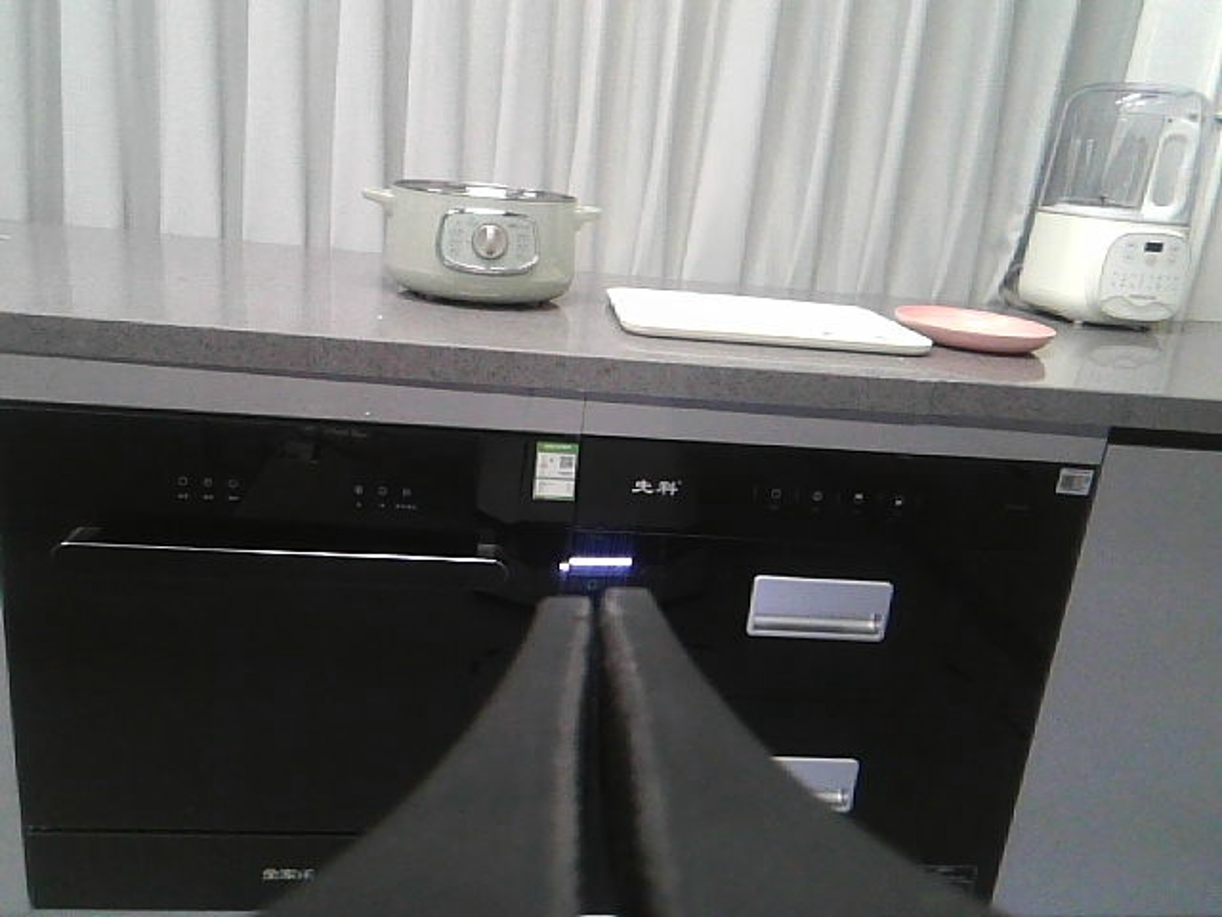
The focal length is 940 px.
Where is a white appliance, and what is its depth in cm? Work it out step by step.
Pixel: (1110, 253)
Edges: (1098, 321), (1129, 84)
Span in pixels = sqrt((1129 - 1098)^2 + (321 - 84)^2) = 239 px
True span: about 37.3 cm
Distance from the camera = focal length * true span / span in pixels = 940 * 37.3 / 239 = 146.7 cm
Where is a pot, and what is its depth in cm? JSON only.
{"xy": [478, 243], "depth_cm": 110.2}
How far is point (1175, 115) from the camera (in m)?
1.433
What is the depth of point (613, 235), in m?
1.578
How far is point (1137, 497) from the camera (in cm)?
107.8
